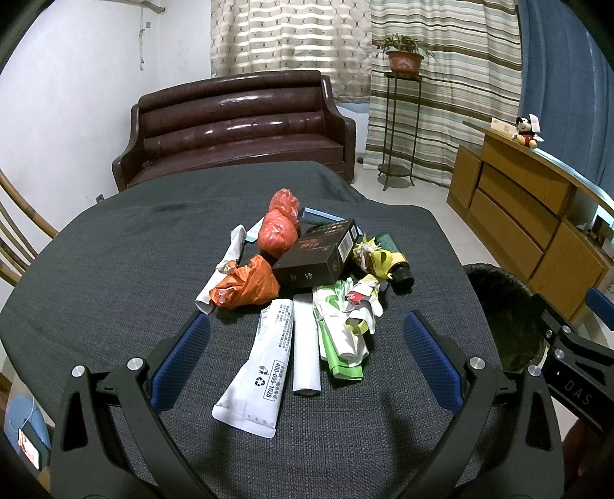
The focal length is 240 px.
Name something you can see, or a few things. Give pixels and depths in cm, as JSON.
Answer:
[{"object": "white stick pack", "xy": [307, 346], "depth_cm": 15.7}, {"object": "white tube", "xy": [259, 368], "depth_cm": 13.2}, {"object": "desk", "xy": [114, 268], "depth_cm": 23.4}]

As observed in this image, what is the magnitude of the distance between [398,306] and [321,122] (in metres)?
2.002

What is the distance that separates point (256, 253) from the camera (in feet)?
0.846

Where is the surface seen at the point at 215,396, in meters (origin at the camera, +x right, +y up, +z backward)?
(-0.064, -0.102, -0.131)

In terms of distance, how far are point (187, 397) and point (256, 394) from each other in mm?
57

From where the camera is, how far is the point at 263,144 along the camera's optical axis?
1.682 meters

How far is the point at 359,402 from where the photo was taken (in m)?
0.129

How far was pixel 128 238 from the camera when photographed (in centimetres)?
28.7

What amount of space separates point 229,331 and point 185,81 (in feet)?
8.518

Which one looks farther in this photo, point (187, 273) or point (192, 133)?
point (192, 133)

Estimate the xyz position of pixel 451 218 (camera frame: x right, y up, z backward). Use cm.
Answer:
(99.3, 21.1, -141.8)

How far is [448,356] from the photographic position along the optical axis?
68 mm

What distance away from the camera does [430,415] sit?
11.3 cm

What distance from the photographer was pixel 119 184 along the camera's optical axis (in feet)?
4.146

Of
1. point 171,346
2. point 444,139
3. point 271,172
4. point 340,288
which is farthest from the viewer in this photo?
point 444,139

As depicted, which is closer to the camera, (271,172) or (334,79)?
(271,172)

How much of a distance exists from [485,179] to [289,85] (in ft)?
5.714

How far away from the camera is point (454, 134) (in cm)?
149.7
